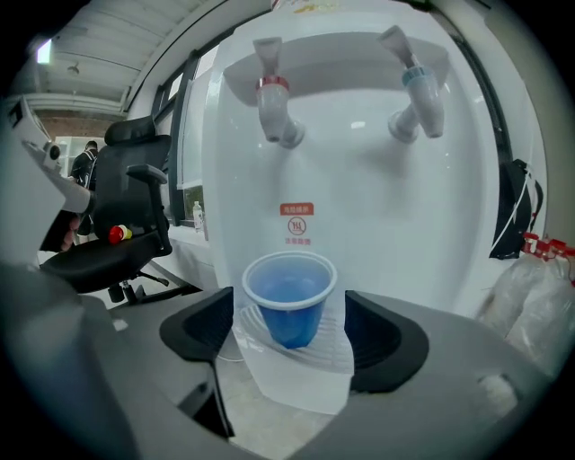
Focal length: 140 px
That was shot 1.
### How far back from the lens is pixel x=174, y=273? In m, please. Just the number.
0.789

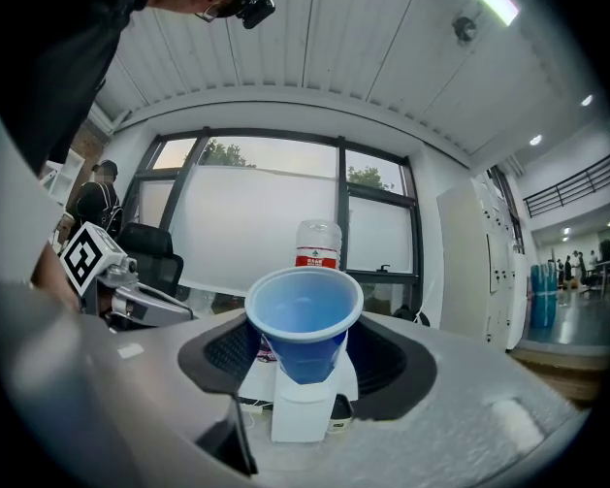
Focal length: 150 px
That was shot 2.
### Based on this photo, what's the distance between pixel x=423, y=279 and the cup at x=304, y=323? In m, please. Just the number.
1.621

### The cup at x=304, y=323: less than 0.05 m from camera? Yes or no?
No

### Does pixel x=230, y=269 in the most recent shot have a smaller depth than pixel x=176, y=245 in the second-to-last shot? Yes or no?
No

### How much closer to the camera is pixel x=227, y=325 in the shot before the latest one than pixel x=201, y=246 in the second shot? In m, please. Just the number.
1.090

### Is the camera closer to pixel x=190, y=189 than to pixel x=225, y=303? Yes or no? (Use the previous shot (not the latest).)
No

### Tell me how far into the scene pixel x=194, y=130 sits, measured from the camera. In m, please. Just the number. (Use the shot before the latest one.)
0.905

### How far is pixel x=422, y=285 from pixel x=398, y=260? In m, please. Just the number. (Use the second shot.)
0.355

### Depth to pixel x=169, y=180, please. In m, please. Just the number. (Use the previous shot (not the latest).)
0.994

